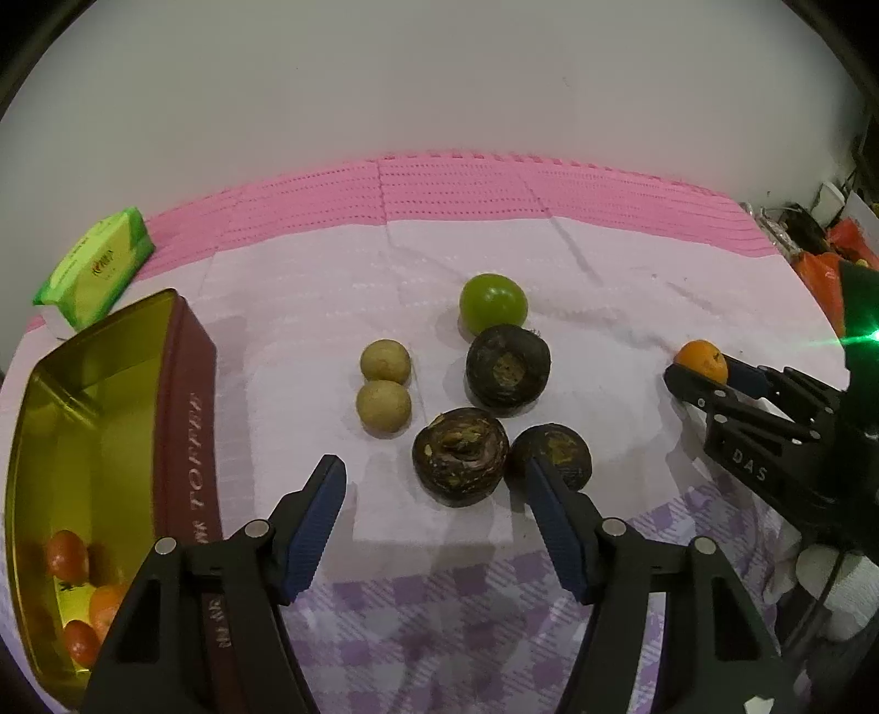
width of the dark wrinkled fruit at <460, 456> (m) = 0.039
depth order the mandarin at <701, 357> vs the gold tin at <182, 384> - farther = mandarin
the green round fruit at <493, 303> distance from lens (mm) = 165
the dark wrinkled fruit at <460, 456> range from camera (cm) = 12.8
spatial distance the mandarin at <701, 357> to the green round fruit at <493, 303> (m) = 0.132
